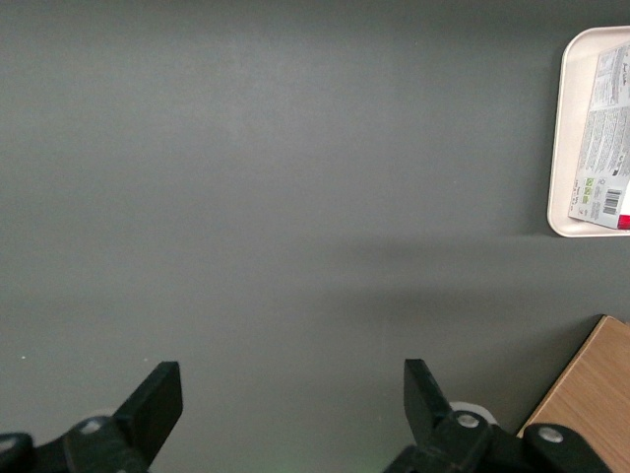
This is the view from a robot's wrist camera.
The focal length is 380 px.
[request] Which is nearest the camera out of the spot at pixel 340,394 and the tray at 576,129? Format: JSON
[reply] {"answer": "tray at 576,129"}
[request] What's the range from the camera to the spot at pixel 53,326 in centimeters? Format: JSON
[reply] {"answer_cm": 60.6}
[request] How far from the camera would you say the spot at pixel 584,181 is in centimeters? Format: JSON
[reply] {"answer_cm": 51.0}
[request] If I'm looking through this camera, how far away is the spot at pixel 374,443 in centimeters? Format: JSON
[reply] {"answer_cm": 63.0}
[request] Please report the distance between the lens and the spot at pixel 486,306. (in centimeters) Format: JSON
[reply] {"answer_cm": 56.7}
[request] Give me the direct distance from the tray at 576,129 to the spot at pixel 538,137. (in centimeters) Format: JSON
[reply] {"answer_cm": 4.8}
